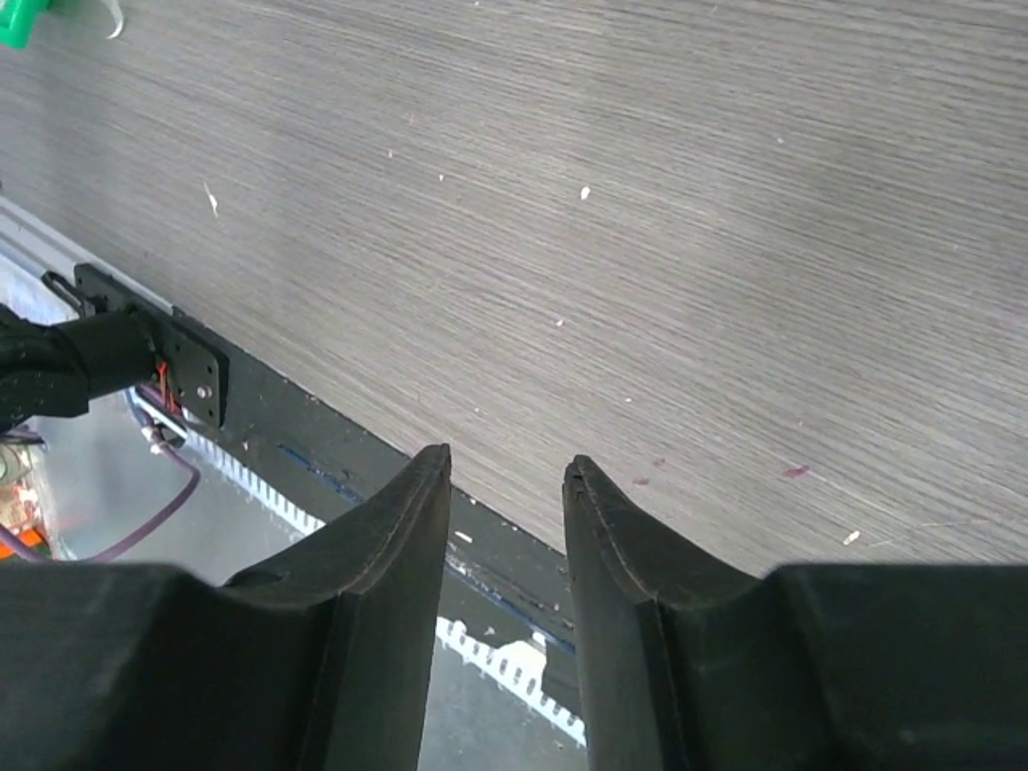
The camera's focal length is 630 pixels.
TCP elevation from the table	15.0 cm
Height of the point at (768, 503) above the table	0.0 cm
